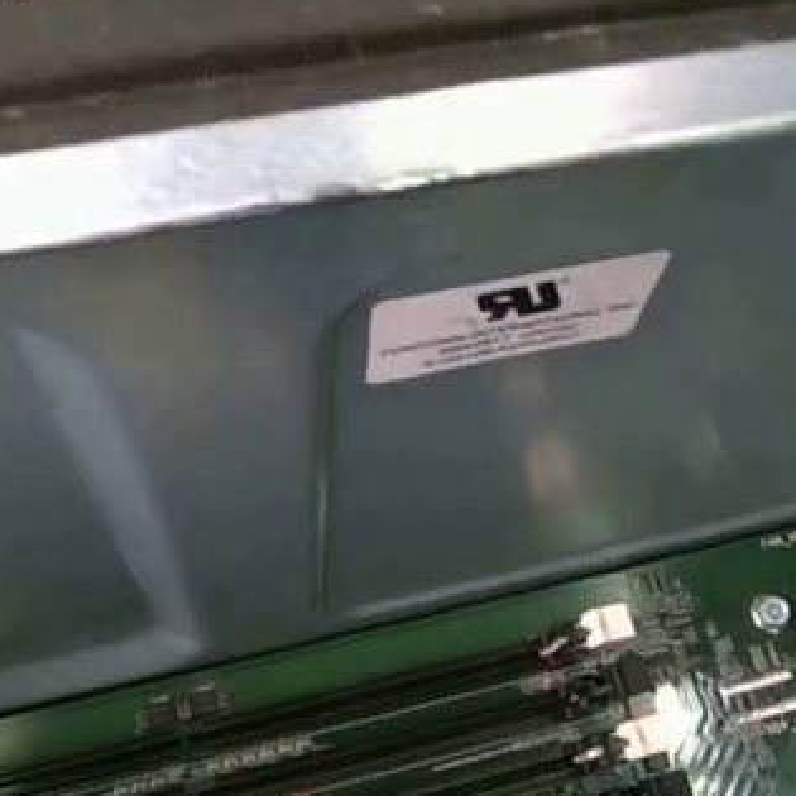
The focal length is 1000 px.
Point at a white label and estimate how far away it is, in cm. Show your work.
Pixel: (524, 314)
Opposite edges: (371, 345), (653, 289)
Apparent size = sqrt((653 - 371)^2 + (345 - 289)^2) = 288 px
Physical size: about 3.0 cm
Depth = focal length * physical size / apparent size = 1000 * 3.0 / 288 = 10.4 cm
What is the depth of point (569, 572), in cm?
20.2
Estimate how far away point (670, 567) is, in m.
0.21
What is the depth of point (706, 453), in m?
0.16
